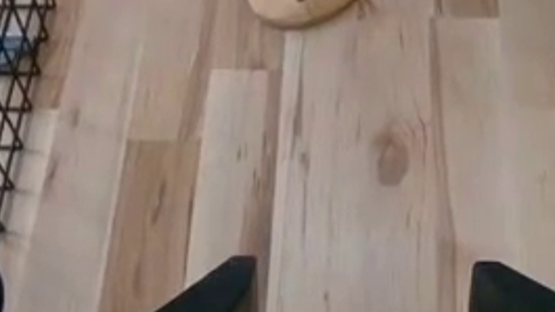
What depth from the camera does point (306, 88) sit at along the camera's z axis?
1.348ft

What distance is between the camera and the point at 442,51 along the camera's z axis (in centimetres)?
41.6

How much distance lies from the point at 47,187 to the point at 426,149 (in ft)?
0.719

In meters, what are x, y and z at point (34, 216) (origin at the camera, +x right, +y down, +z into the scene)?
(-0.137, 0.035, 0.387)

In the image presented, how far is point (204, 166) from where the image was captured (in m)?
0.393

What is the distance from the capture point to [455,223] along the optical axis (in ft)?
1.206

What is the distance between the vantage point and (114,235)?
379 millimetres

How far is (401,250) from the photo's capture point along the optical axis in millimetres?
363

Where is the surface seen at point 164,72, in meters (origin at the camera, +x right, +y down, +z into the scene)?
(-0.069, -0.051, 0.423)

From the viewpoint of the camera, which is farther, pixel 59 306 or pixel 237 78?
pixel 237 78

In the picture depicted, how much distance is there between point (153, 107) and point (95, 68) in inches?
1.92

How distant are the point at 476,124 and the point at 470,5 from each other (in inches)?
3.39

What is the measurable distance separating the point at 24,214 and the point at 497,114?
0.914 ft

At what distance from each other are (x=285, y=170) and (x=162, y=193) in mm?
71

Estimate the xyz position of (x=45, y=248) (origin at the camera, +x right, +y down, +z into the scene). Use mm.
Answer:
(-129, 51, 379)

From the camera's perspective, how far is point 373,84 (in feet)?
1.342

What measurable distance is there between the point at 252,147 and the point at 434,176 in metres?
0.106

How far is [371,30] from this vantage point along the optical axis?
426 mm

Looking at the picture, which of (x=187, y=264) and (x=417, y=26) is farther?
(x=417, y=26)

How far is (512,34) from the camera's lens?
418 millimetres

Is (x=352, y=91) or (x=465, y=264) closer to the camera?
(x=465, y=264)
